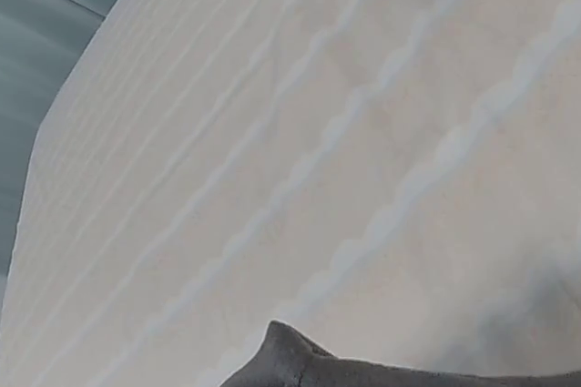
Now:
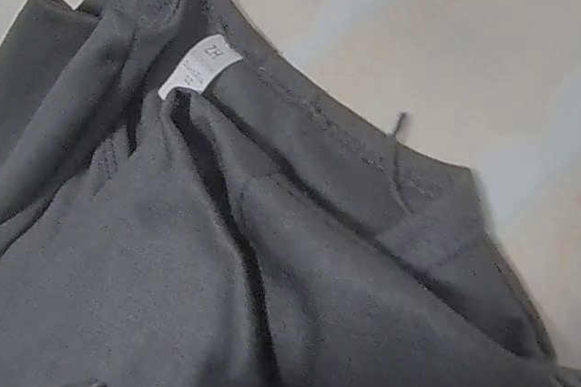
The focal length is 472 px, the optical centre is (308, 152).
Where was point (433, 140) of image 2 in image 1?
out of view
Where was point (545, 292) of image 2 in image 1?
out of view
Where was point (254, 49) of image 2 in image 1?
out of view
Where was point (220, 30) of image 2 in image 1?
out of view
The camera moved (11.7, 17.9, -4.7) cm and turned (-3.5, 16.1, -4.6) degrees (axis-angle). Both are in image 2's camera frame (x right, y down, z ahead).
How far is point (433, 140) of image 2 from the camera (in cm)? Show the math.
In image 1: out of view, so can't triangulate
Depth: about 11.5 cm
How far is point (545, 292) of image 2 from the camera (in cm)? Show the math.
In image 1: out of view, so can't triangulate
Depth: about 8.9 cm
